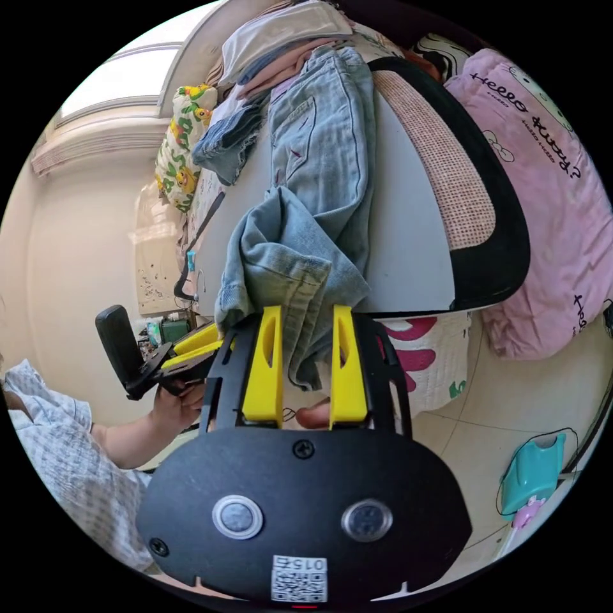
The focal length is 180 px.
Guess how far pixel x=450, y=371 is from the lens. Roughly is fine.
~7 inches.

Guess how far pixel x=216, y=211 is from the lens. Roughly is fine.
~23 inches.

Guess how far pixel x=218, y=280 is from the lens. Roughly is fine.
~26 inches.

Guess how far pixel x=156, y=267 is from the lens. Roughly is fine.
~57 inches.

